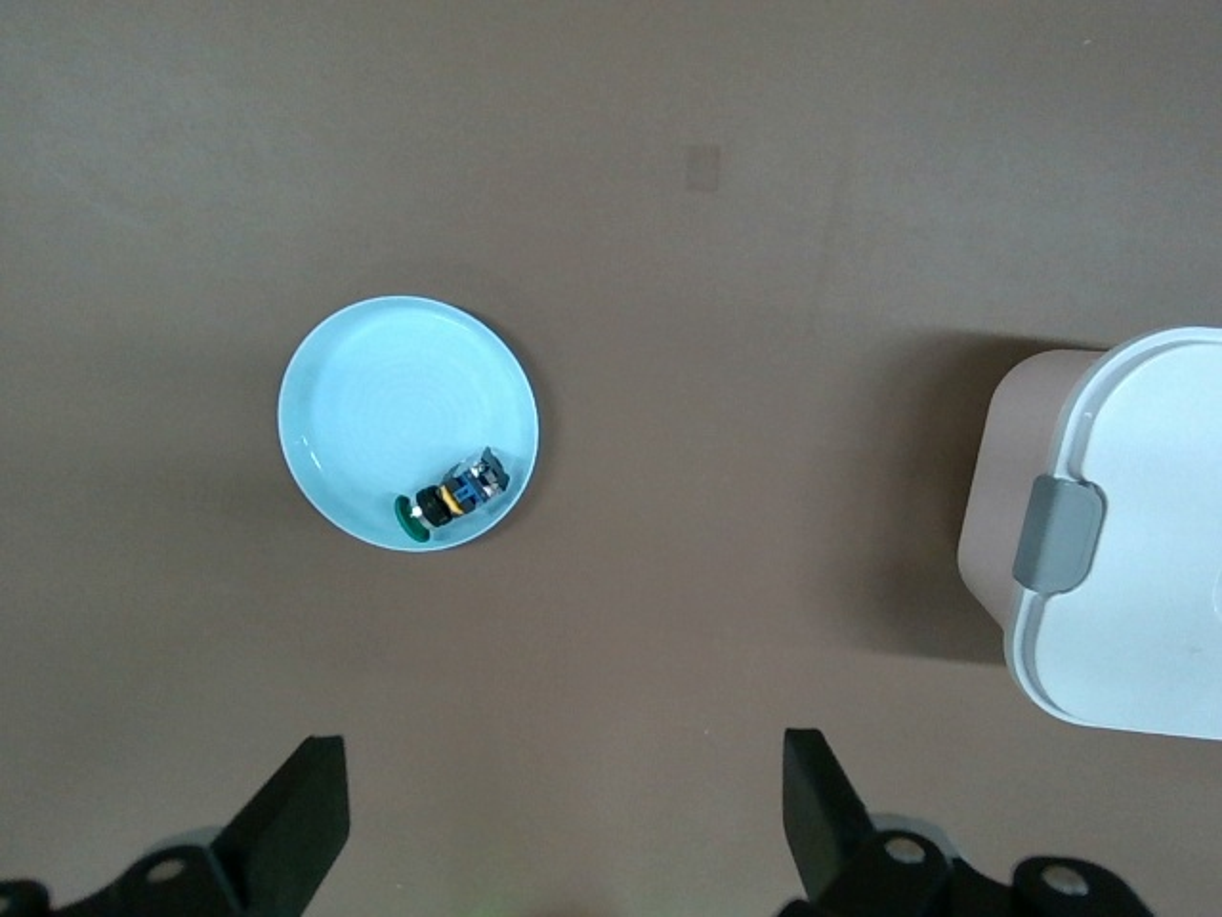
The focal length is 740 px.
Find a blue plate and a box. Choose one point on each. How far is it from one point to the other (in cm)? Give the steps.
Blue plate: at (371, 411), depth: about 54.1 cm
Box: at (1129, 543), depth: about 41.3 cm
Gap in the image plane: about 47.6 cm
Depth gap = 54.1 - 41.3 = 12.8 cm
Total distance = sqrt(gap in the image plane^2 + depth gap^2) = sqrt(47.6^2 + 12.8^2) = 49.3 cm
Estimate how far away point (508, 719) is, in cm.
60.5
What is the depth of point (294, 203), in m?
0.508
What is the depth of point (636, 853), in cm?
63.8
